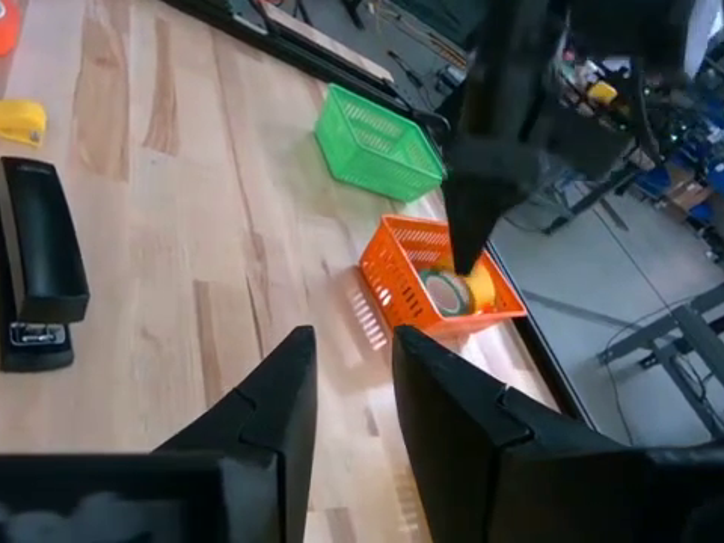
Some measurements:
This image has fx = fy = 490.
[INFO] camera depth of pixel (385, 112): 25 inches
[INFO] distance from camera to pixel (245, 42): 24 inches
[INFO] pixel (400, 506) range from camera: 13 inches
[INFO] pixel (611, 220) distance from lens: 194 inches
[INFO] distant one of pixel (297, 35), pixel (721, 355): Pixel (721, 355)
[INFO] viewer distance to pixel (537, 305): 117 inches
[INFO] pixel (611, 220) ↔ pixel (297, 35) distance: 193 inches
